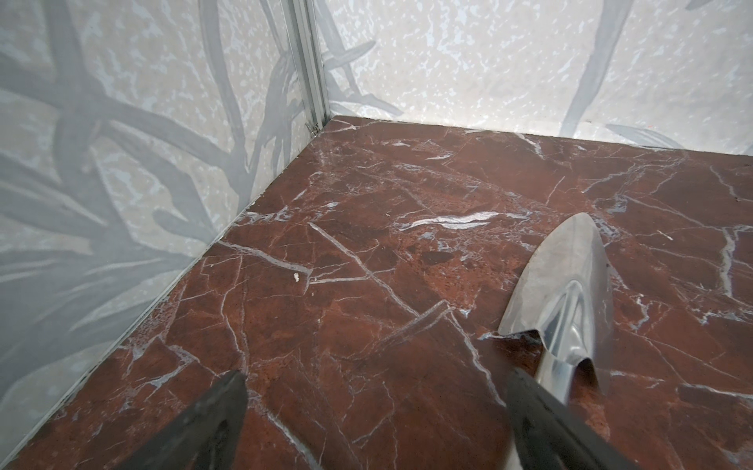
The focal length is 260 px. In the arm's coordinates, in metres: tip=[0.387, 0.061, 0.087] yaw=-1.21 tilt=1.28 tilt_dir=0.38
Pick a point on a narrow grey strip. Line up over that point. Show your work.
Narrow grey strip: at (613, 25)
Going straight down, the gripper lands at: (381, 439)
Gap right in the image ≈ 0.276 m
Gap up in the image ≈ 0.335 m
Image right, in the arm's axes = (cos(yaw), sin(yaw)) = (cos(-1.21), sin(-1.21)) = (0.353, -0.936)
Image up, in the arm's axes = (-sin(yaw), cos(yaw)) = (0.936, 0.353)
Move = gap right × image right + gap up × image up = 0.276 × (0.353, -0.936) + 0.335 × (0.936, 0.353) = (0.411, -0.140) m
New position = tip + move = (0.387, 0.061) + (0.411, -0.140) = (0.798, -0.079) m
Length of the move = √(0.411² + (-0.140)²) = 0.434 m
Lined up before the move (within 0.02 m)? 0.434 ≥ 0.02, so no
